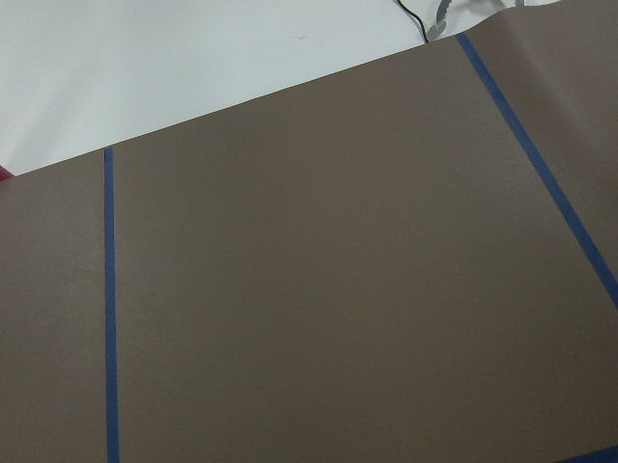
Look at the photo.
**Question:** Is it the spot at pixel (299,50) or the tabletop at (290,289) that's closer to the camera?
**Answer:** the tabletop at (290,289)

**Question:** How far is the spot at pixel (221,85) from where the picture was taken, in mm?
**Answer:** about 661 millimetres

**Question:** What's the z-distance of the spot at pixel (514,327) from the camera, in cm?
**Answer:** about 33.5 centimetres

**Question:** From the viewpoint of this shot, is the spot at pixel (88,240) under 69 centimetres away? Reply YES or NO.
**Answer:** YES

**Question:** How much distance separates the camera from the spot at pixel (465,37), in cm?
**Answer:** about 46.9 centimetres

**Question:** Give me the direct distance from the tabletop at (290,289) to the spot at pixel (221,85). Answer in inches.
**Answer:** about 15.8 inches

